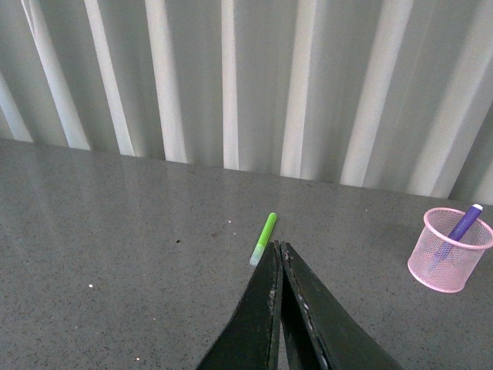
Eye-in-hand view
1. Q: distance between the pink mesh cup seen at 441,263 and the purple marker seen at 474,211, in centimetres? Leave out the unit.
9.1
